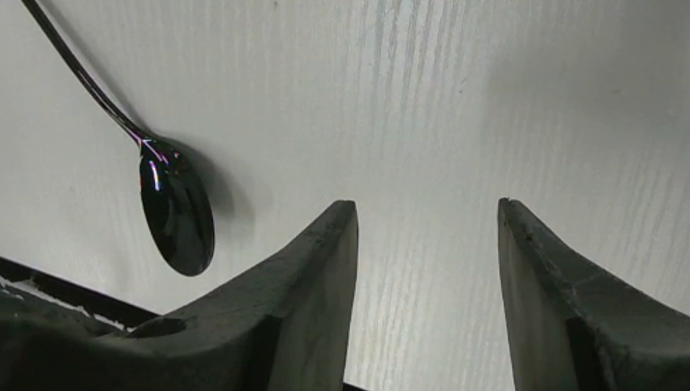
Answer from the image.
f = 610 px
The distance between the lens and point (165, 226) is 0.251 metres.
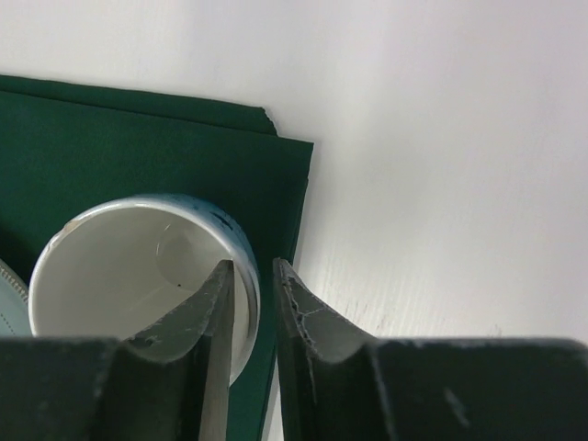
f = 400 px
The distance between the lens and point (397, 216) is 0.247 metres.
